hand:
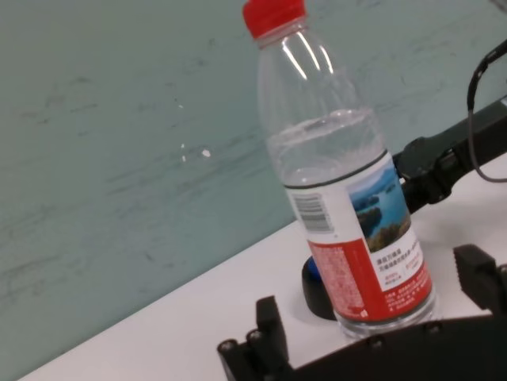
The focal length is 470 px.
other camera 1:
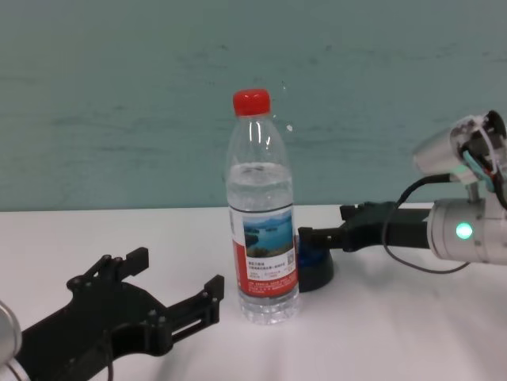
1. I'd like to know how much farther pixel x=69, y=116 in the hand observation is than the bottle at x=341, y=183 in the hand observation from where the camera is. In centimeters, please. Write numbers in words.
Twenty-two centimetres.
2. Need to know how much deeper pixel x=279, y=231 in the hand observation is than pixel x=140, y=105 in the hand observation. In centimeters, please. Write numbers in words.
Eight centimetres.
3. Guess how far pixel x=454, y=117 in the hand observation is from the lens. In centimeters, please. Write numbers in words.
Seventy centimetres.
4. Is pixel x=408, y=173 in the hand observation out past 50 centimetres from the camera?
No.
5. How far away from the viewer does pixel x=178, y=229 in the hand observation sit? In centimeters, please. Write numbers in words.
Fifty-four centimetres.
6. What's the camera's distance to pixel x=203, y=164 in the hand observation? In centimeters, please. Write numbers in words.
Fifty-four centimetres.
